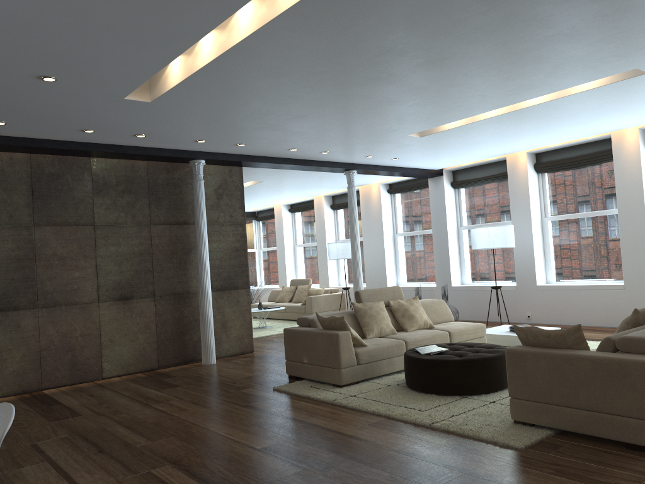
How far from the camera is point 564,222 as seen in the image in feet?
31.5

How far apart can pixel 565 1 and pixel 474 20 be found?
23.9 inches

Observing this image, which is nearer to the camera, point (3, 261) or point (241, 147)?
point (3, 261)

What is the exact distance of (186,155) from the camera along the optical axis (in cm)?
771

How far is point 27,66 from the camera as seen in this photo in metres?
4.33

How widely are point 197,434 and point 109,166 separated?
14.1 ft

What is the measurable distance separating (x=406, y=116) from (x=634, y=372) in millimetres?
4021

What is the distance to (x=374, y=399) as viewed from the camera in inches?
204

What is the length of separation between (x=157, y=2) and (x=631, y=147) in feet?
24.7

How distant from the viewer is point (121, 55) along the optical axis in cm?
425

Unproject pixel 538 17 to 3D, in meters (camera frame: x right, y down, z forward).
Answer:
(1.57, -1.63, 4.06)

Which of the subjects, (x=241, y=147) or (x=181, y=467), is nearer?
(x=181, y=467)

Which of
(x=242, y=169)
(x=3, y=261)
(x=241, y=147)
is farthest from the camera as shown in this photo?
(x=242, y=169)

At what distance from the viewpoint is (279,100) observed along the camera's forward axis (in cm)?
568

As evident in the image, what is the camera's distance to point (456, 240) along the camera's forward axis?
11.3 metres

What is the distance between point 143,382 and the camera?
6.90m

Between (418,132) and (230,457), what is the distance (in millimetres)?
5095

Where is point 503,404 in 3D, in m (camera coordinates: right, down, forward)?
(1.54, 1.39, 4.75)

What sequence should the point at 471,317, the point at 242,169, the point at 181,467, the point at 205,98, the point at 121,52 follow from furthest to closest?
the point at 471,317 → the point at 242,169 → the point at 205,98 → the point at 121,52 → the point at 181,467

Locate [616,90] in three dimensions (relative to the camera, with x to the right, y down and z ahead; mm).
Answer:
(3241, -1668, 6149)

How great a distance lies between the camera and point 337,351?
579cm

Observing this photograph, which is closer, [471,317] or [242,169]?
[242,169]

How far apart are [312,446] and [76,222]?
4.71 meters
